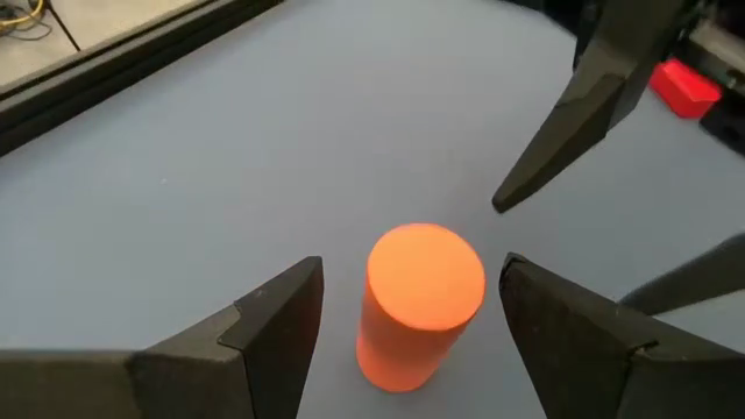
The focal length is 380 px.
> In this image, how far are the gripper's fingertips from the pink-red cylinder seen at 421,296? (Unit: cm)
1.7 cm.
